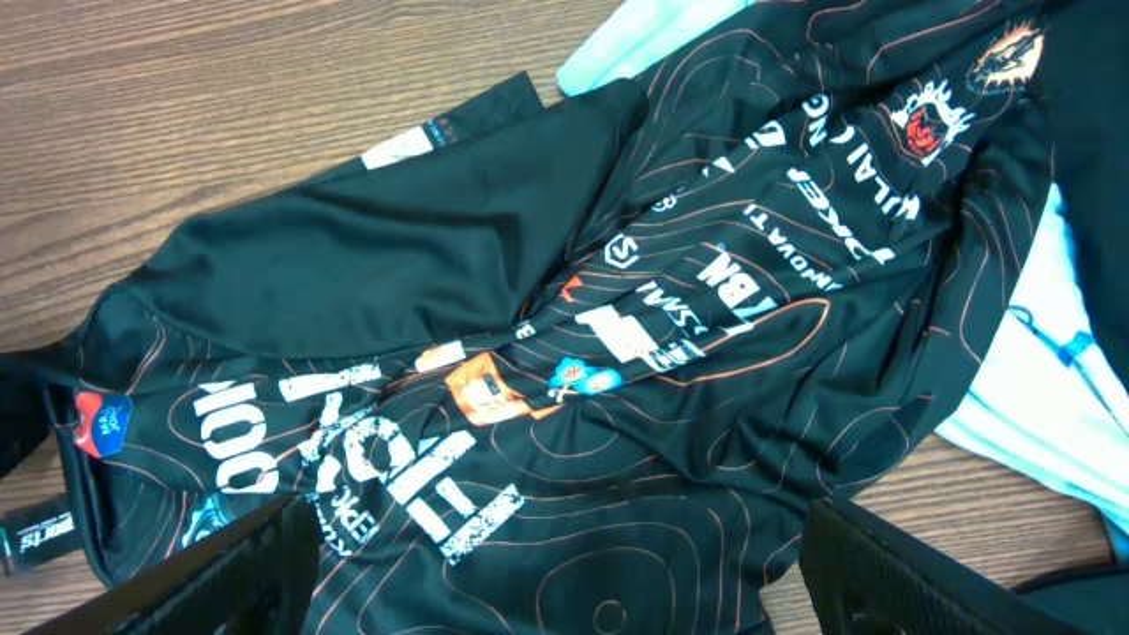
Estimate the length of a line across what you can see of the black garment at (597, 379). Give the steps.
True size: about 49.5 cm
Endpoints: (100, 569), (1039, 211)
Size in pixels = sqrt((1039 - 100)^2 + (569 - 211)^2) = 1005 px
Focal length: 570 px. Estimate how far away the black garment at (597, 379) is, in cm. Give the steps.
Distance from the camera = focal length * true size / size in pixels = 570 * 49.5 / 1005 = 28.1 cm
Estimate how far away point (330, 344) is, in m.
0.294
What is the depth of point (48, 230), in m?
0.321
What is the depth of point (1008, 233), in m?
0.263
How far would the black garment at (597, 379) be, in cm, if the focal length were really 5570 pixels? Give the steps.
Distance from the camera = focal length * true size / size in pixels = 5570 * 49.5 / 1005 = 274.3 cm
